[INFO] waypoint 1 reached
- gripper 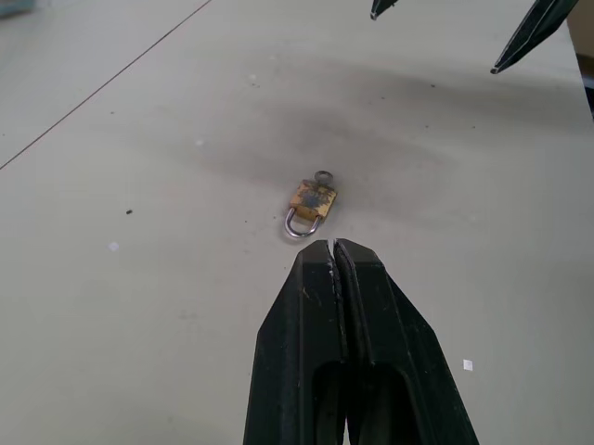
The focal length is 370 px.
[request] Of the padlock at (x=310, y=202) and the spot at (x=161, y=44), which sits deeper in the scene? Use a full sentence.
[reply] Of the padlock at (x=310, y=202) and the spot at (x=161, y=44), the camera is farther from the spot at (x=161, y=44).
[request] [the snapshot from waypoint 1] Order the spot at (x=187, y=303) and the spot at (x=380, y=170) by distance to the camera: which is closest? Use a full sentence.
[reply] Depth-wise, of the spot at (x=187, y=303) and the spot at (x=380, y=170), the nearer is the spot at (x=187, y=303).
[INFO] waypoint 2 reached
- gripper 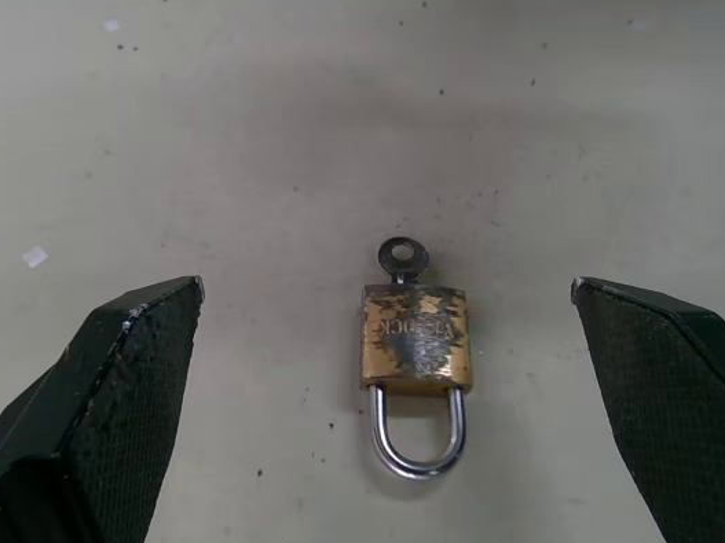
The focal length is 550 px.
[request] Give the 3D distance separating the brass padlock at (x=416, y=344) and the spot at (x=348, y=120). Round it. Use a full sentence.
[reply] The estimated distance from the spot at (x=348, y=120) to the brass padlock at (x=416, y=344) is 7 cm.
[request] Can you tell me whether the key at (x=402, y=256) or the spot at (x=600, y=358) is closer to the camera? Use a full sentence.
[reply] Of the spot at (x=600, y=358) and the key at (x=402, y=256), the one nearer the lens is the spot at (x=600, y=358).
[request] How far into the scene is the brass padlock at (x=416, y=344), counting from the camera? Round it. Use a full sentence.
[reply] The distance from the camera to the brass padlock at (x=416, y=344) is 12 cm.
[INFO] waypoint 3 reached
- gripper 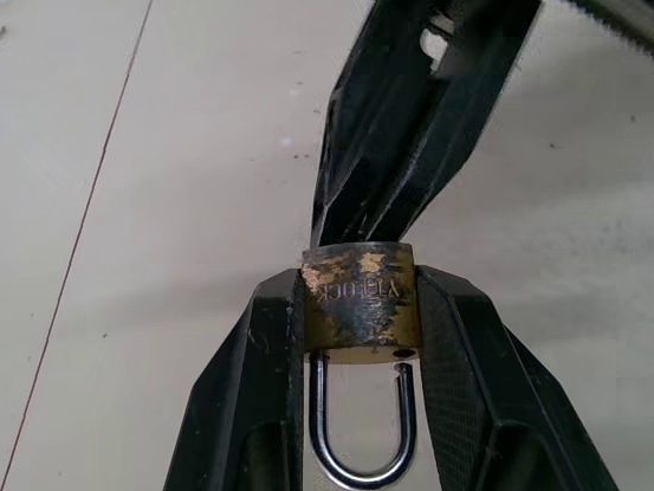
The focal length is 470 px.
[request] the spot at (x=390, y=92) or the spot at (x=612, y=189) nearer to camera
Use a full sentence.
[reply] Looking at the spot at (x=390, y=92) and the spot at (x=612, y=189), what sits nearer the lens is the spot at (x=390, y=92).
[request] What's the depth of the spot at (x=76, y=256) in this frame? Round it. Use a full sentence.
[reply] The image puts the spot at (x=76, y=256) at a depth of 20 cm.
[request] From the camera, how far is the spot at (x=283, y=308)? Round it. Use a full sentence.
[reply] Looking through the camera, the spot at (x=283, y=308) is about 8 cm away.
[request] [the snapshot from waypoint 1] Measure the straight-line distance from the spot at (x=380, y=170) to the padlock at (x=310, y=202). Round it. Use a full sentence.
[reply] The Euclidean distance from the spot at (x=380, y=170) to the padlock at (x=310, y=202) measures 6 cm.
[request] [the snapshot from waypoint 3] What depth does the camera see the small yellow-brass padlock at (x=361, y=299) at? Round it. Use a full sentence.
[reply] Looking through the camera, the small yellow-brass padlock at (x=361, y=299) is about 9 cm away.
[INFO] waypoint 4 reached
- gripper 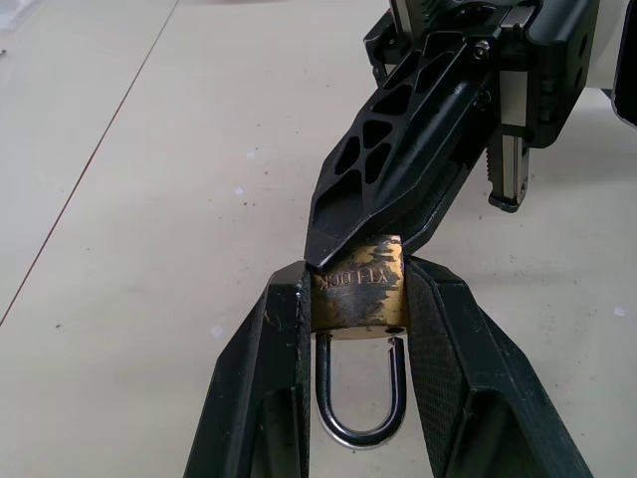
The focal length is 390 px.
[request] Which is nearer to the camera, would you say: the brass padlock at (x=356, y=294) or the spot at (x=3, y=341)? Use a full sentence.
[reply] Looking at the brass padlock at (x=356, y=294) and the spot at (x=3, y=341), what sits nearer the lens is the brass padlock at (x=356, y=294).
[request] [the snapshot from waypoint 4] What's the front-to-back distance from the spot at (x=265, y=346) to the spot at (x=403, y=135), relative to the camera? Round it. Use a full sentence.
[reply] Subtracting the depth of the spot at (x=265, y=346) from that of the spot at (x=403, y=135) gives 3 cm.
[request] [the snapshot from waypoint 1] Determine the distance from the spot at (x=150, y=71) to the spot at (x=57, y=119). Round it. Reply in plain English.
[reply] Straight-line distance, the spot at (x=150, y=71) to the spot at (x=57, y=119): 8 cm.
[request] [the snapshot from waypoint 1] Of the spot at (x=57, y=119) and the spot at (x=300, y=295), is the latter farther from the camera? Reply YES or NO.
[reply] NO
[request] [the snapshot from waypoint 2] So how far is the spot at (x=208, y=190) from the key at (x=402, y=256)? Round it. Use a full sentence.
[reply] distance from the spot at (x=208, y=190) to the key at (x=402, y=256) is roughly 5 cm
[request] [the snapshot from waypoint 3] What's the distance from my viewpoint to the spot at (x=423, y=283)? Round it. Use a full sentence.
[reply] The camera sees the spot at (x=423, y=283) at a depth of 9 cm.
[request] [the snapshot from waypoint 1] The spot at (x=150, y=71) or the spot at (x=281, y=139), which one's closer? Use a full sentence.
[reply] Depth-wise, of the spot at (x=281, y=139) and the spot at (x=150, y=71), the nearer is the spot at (x=281, y=139).
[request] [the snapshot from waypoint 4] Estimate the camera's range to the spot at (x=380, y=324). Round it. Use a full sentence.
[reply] The depth of the spot at (x=380, y=324) is 9 cm.
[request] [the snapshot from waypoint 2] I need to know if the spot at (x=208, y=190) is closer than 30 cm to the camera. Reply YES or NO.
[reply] YES
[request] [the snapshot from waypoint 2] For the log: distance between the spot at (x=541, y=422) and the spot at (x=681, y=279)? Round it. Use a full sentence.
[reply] A straight line from the spot at (x=541, y=422) to the spot at (x=681, y=279) would be 6 cm long.
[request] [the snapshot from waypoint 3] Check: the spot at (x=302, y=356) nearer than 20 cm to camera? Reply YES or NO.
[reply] YES
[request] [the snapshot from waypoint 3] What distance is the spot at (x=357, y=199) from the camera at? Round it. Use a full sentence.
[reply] Seen from the camera, the spot at (x=357, y=199) lies at a depth of 10 cm.
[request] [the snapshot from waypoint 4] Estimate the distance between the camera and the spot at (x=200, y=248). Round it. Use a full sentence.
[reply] The estimated depth of the spot at (x=200, y=248) from the camera is 20 cm.
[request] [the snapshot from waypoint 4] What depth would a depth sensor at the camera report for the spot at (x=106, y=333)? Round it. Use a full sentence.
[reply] The camera is separated from the spot at (x=106, y=333) by 17 cm.
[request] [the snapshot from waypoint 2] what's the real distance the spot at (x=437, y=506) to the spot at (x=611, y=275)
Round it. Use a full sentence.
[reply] The spot at (x=437, y=506) and the spot at (x=611, y=275) sit about 7 cm from each other.
